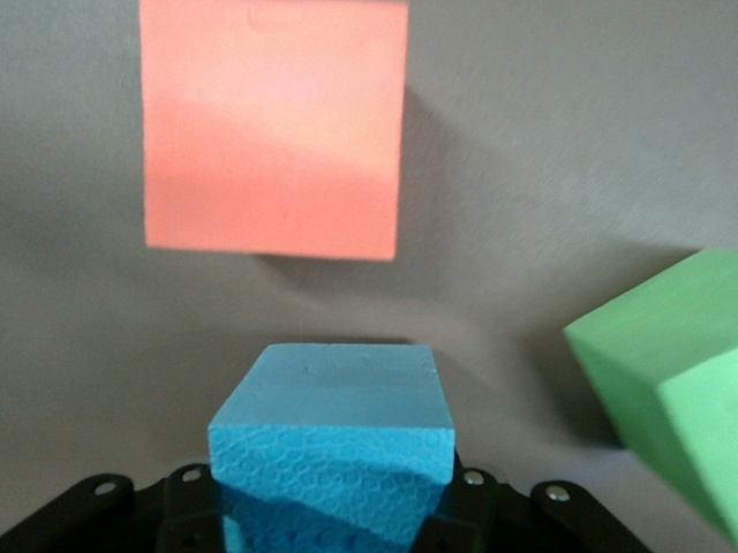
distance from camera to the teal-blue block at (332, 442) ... 10.3 centimeters.
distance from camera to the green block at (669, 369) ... 11.4 centimeters.
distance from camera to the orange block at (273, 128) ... 10.3 centimeters.
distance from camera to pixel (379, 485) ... 10.5 centimeters.
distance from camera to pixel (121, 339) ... 17.4 centimeters.
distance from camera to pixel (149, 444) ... 18.1 centimeters.
